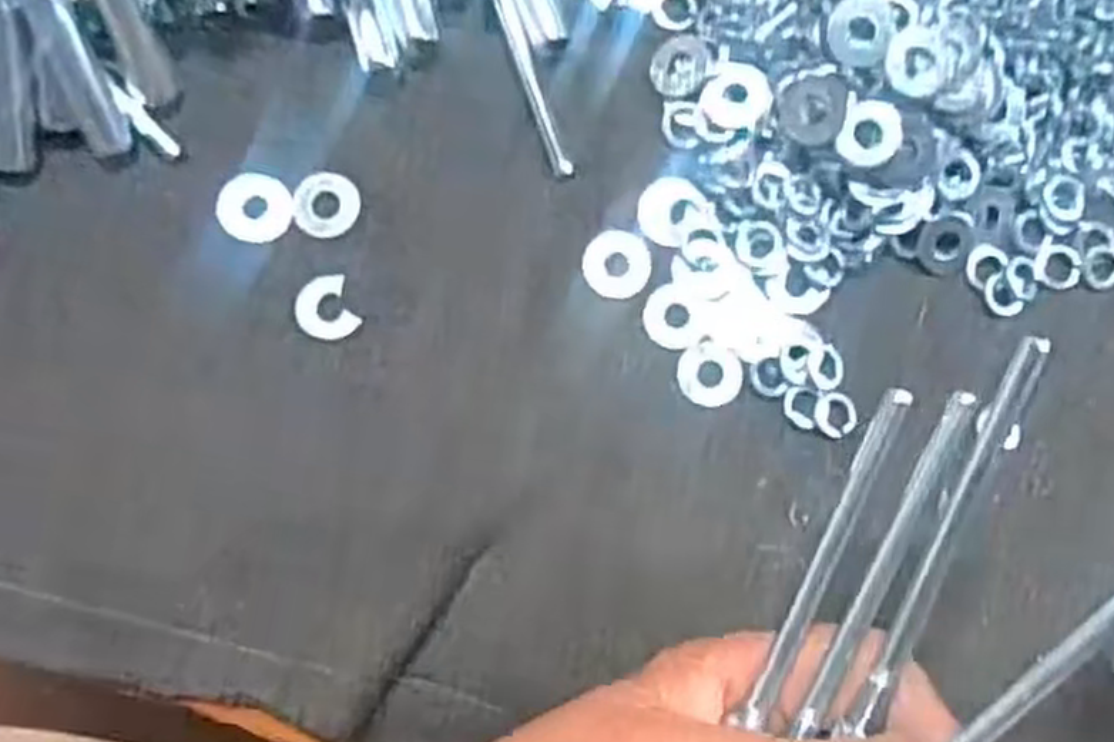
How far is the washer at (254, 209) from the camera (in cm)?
30.7
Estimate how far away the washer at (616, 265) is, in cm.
31.6
